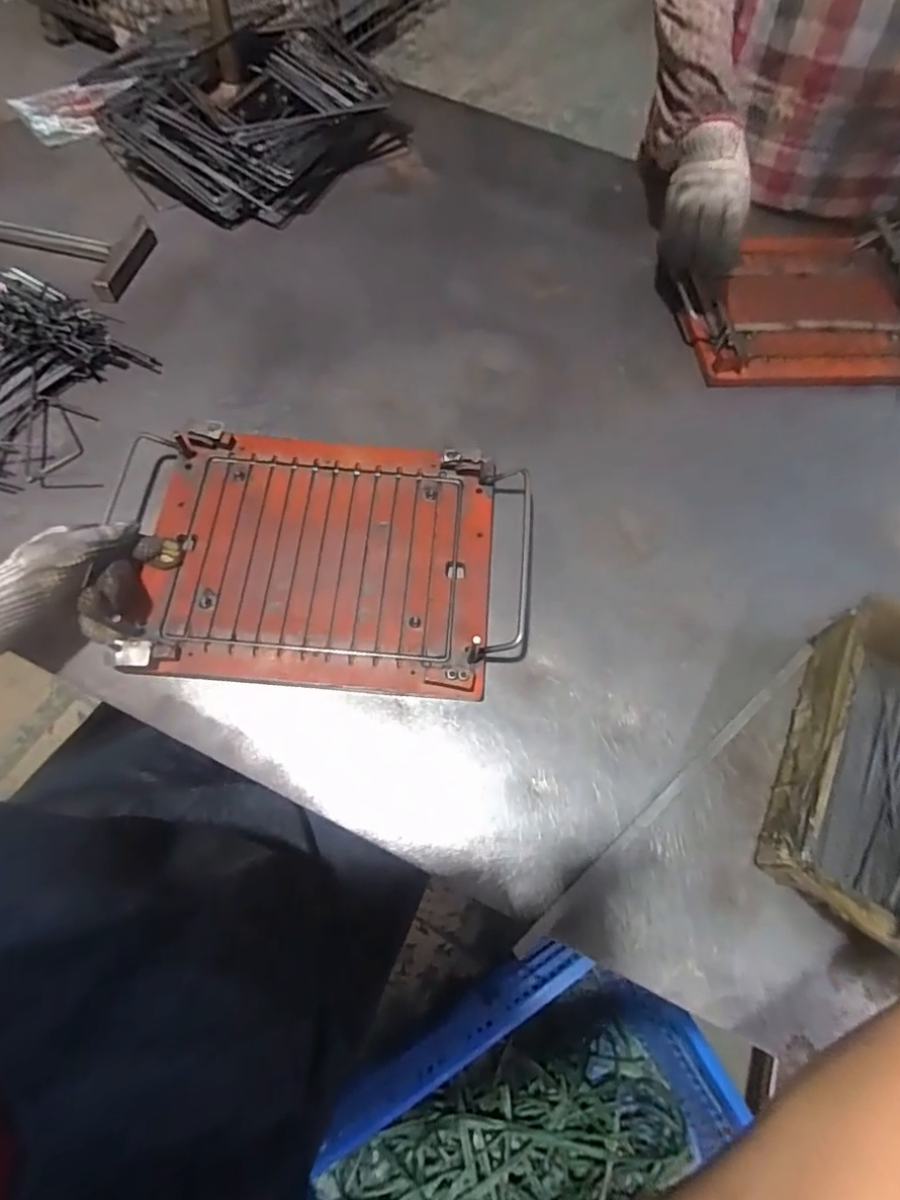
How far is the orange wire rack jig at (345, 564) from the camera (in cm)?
53.6
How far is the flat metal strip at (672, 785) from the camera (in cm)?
48.1
